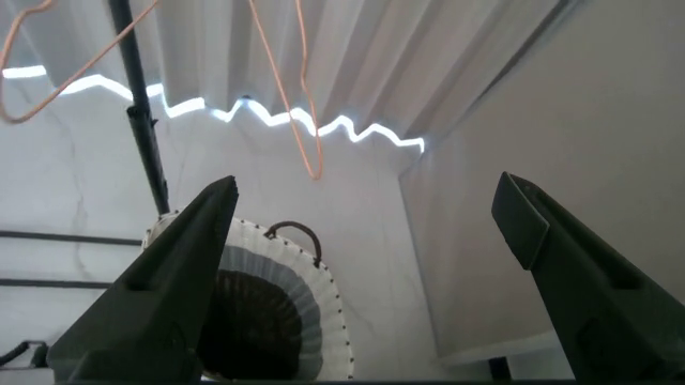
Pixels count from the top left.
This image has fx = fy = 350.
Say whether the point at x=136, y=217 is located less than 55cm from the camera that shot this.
No.

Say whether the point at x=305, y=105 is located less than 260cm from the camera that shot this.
Yes.

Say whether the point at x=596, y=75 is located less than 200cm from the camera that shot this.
Yes.

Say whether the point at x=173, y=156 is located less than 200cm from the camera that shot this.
Yes.

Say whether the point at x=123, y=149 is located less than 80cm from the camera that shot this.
No.

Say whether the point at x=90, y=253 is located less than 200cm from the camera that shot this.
Yes.

